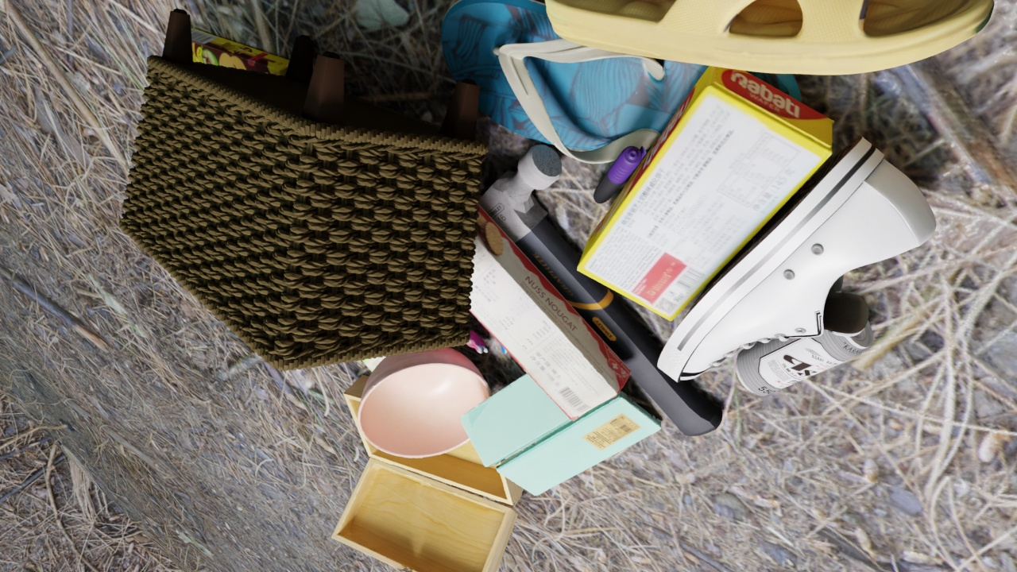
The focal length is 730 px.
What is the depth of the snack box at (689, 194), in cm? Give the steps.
Edges: (783, 92), (633, 301)
Actual size across the line of sight ≈ 18.9 cm
Size in pixels = √((783 - 633)² + (301 - 92)²) = 257 px
Depth = focal length · actual size / size in pixels = 730 · 18.9 / 257 = 53.7 cm
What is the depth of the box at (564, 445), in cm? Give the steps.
Edges: (488, 466), (623, 395)
Actual size across the line of sight ≈ 16.2 cm
Size in pixels = √((623 - 488)² + (466 - 395)²) = 153 px
Depth = focal length · actual size / size in pixels = 730 · 16.2 / 153 = 77.3 cm
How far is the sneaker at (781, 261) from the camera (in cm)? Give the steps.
Edges: (891, 163), (677, 381)
Actual size across the line of sight ≈ 22.6 cm
Size in pixels = √((891 - 677)² + (381 - 163)²) = 305 px
Depth = focal length · actual size / size in pixels = 730 · 22.6 / 305 = 54.1 cm
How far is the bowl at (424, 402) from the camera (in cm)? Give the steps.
Edges: (361, 396), (489, 396)
Actual size across the line of sight ≈ 14.8 cm
Size in pixels = 489 - 361 = 128 px
Depth = focal length · actual size / size in pixels = 730 · 14.8 / 128 = 84.4 cm
